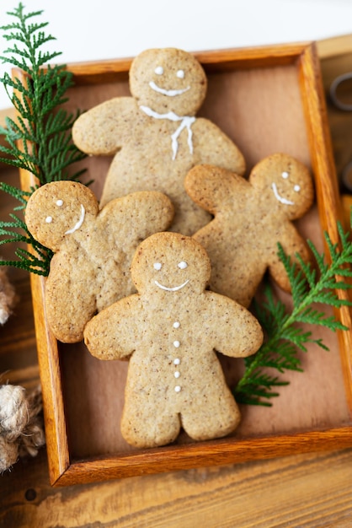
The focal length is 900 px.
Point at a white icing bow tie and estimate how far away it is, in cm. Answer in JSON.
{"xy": [179, 129], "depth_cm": 45.0}
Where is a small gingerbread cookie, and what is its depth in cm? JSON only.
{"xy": [173, 344], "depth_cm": 41.9}
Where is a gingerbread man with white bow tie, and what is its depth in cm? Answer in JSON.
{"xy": [158, 134], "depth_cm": 44.8}
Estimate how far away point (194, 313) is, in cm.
41.9
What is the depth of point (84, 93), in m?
0.467
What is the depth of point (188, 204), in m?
0.444
